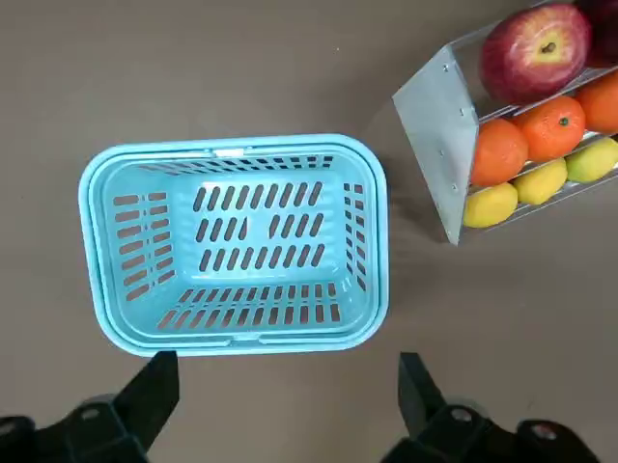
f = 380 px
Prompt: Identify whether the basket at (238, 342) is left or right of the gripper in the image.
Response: Left

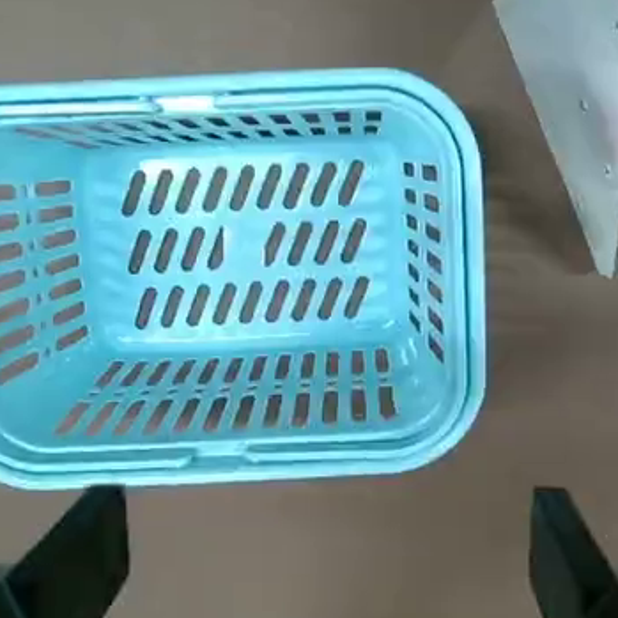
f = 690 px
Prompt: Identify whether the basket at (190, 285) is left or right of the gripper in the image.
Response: Left

